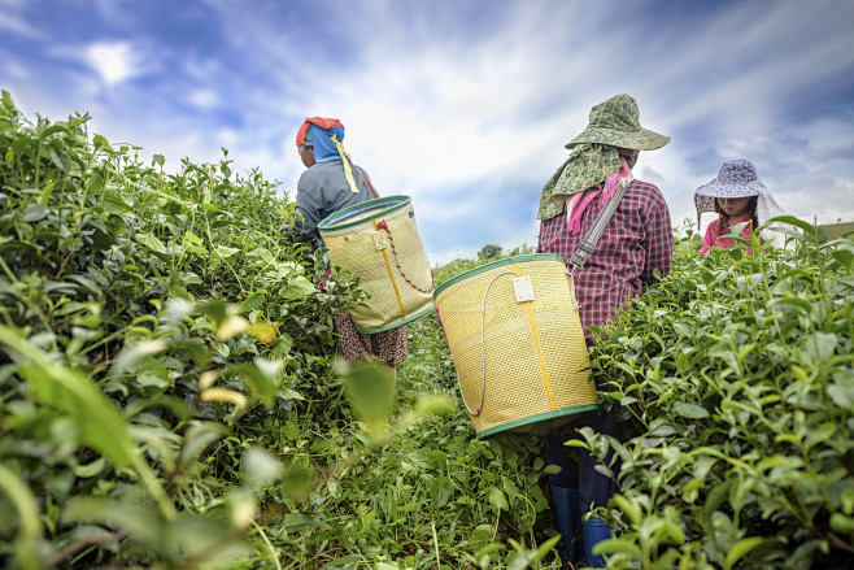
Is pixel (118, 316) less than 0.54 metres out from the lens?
No.

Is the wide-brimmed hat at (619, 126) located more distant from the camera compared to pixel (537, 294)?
Yes.

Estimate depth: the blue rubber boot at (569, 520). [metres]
1.9 metres.

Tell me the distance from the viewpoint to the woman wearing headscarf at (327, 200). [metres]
2.5 metres.

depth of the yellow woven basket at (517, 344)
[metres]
1.6 metres.

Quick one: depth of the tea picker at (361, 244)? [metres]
2.1 metres.

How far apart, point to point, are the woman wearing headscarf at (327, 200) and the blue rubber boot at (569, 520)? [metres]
1.5 metres.

